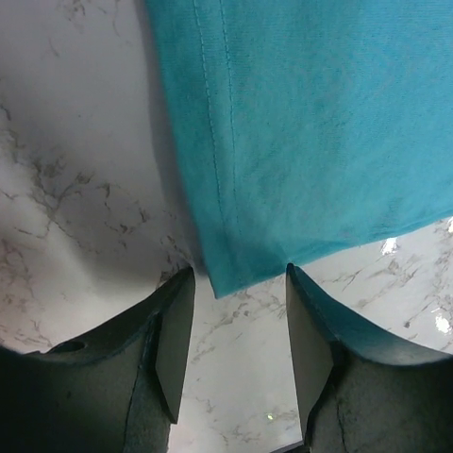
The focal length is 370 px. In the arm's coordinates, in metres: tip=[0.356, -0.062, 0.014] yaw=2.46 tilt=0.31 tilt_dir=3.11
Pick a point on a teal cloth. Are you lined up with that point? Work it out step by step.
Teal cloth: pixel (337, 125)
Spot straight below the gripper: (236, 272)
Error right in the image ≈ 0.035 m
Error up in the image ≈ 0.059 m
Image right, in the arm's axes = (cos(yaw), sin(yaw)) = (cos(2.46), sin(2.46)) = (-0.777, 0.630)
Image up, in the arm's axes = (-sin(yaw), cos(yaw)) = (-0.630, -0.777)
Move = error right * image right + error up * image up = 0.035 * (-0.777, 0.630) + 0.059 * (-0.630, -0.777) = (-0.064, -0.024) m
Target = tip + move = (0.356, -0.062) + (-0.064, -0.024) = (0.292, -0.086) m
Length of the move = sqrt((-0.064)^2 + (-0.024)^2) = 0.068 m
Lined up (within 0.02 m)? 0.068 >= 0.02, so no
